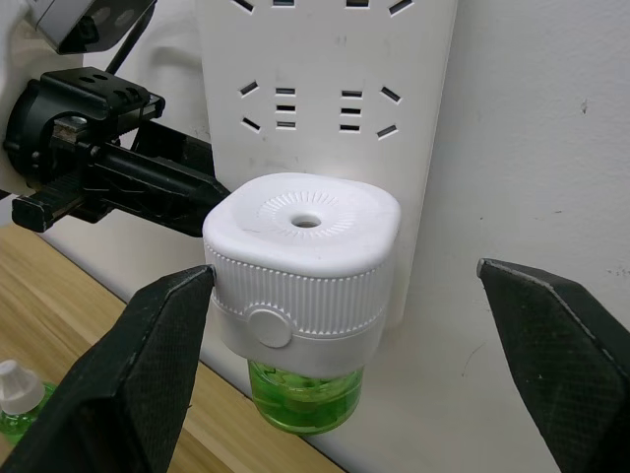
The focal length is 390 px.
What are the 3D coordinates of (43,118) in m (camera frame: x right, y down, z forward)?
(-0.098, -0.042, 0.137)

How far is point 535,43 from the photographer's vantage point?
0.410 ft

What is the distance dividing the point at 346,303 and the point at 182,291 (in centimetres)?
4.0

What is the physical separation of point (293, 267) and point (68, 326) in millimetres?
443

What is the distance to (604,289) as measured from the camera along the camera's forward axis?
149 mm

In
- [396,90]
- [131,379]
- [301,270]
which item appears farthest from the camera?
[396,90]

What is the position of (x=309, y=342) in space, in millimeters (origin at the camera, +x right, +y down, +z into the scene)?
(-2, 28, 102)

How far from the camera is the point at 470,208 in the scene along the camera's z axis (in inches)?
6.33

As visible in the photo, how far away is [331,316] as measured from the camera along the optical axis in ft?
0.323

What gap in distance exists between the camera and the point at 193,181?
145 mm

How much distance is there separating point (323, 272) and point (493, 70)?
0.098 metres

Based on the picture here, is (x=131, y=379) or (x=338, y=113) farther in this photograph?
(x=338, y=113)

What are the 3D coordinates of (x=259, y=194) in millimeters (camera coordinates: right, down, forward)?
(-18, -13, 124)

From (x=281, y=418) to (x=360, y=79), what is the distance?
0.118 m

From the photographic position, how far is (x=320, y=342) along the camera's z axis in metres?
0.102

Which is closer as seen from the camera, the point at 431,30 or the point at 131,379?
the point at 131,379

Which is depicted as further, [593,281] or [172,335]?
[593,281]

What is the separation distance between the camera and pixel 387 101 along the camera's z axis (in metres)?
0.123

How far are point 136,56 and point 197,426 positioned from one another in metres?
0.305

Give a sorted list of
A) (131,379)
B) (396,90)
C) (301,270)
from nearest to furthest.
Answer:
(131,379) → (301,270) → (396,90)

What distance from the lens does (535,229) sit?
152 mm

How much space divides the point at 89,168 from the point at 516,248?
6.72 inches

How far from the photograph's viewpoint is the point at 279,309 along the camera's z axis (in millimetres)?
99
